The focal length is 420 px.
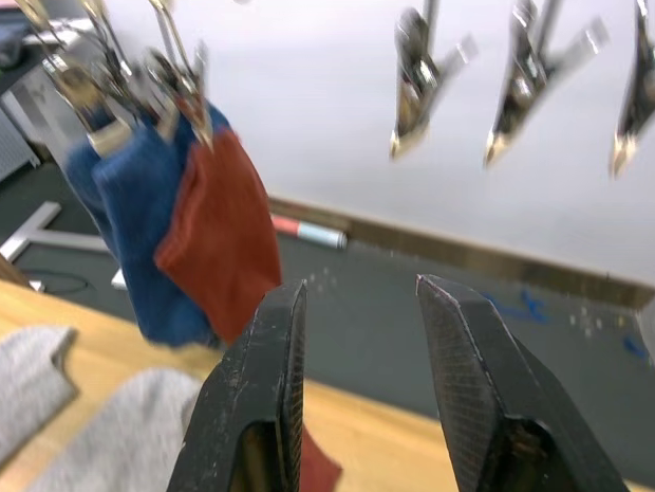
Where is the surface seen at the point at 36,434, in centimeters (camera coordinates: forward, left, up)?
(28.9, 20.7, -13.3)

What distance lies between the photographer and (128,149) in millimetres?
223

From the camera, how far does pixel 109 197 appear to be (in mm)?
221

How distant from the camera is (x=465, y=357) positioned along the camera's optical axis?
7.0 centimetres

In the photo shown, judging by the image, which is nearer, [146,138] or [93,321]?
[146,138]

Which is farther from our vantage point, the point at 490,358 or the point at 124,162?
the point at 124,162

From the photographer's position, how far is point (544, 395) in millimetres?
60

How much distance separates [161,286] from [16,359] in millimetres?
156

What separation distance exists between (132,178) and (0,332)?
239 mm

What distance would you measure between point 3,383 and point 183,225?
206 millimetres

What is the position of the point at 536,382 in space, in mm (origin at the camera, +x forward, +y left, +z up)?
(62, -32, -21)

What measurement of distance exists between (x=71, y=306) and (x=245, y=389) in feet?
1.216

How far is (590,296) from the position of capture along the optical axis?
1.066 meters

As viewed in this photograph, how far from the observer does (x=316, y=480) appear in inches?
10.20

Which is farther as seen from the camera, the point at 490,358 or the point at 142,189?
the point at 142,189

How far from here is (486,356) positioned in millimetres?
66

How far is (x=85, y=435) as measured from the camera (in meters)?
0.282

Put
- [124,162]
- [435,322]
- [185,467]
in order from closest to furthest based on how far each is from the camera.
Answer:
[185,467] → [435,322] → [124,162]

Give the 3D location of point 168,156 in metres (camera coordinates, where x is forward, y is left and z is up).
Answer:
(0.240, 0.093, 0.052)

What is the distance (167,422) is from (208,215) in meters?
0.148

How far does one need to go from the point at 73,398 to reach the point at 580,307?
3.733 ft

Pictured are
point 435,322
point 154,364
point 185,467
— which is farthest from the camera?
point 154,364

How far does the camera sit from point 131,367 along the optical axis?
0.320 m
